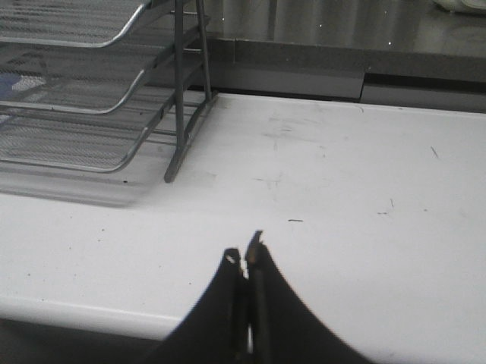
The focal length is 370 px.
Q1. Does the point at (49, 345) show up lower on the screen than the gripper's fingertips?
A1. yes

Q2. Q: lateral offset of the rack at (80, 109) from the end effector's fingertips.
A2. left 15.6 centimeters

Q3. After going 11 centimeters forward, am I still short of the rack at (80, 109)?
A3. yes

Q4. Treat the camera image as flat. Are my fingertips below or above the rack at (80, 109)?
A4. below

